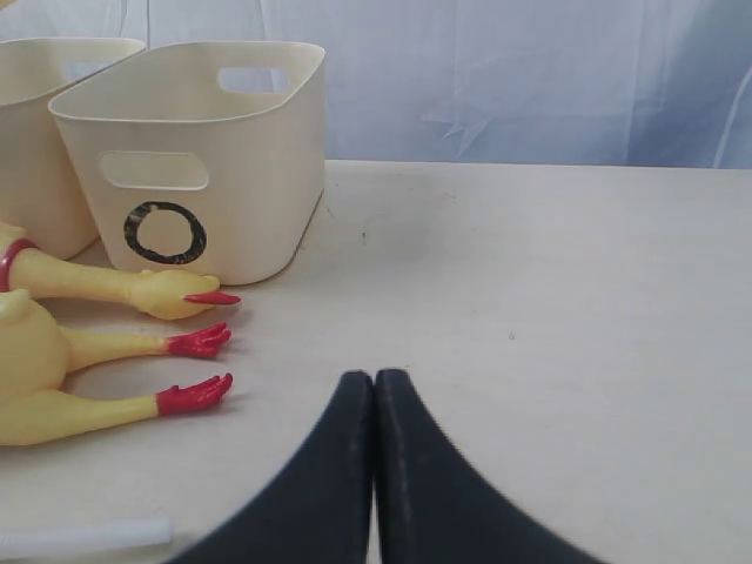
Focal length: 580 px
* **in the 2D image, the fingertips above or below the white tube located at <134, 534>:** above
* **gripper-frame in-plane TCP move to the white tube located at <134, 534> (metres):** 0.12 left, 0.16 down
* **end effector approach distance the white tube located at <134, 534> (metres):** 0.12
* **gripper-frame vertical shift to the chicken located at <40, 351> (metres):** 0.10 down
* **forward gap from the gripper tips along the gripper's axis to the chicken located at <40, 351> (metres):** 0.21
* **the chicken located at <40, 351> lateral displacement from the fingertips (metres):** 0.20 left
